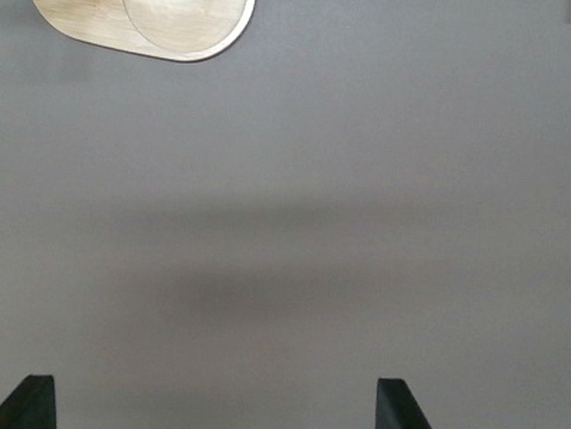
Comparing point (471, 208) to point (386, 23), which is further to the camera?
point (471, 208)

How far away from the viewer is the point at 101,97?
52.1 centimetres

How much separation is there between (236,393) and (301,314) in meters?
0.113

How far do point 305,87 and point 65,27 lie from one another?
0.239 meters

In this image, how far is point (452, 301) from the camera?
58.5 cm

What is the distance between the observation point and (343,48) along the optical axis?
522 millimetres

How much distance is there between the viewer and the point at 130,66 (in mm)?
516

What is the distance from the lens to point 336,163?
1.795 feet

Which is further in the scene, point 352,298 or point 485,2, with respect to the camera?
point 352,298

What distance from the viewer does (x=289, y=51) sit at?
1.707 ft

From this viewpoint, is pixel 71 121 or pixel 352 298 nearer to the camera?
pixel 71 121

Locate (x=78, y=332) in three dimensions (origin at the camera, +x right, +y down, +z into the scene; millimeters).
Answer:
(-221, 125, 574)

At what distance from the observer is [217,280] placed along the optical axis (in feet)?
1.865

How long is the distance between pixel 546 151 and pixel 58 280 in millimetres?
514

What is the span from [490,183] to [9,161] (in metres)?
0.485

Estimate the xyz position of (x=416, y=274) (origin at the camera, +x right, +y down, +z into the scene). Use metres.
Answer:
(0.135, 0.062, 0.577)

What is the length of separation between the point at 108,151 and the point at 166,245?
0.367ft

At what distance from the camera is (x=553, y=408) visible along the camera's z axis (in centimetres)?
61.9

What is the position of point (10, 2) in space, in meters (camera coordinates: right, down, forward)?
(-0.265, -0.205, 0.497)

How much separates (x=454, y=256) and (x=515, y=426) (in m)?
0.208

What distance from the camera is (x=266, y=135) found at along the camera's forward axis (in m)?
0.538
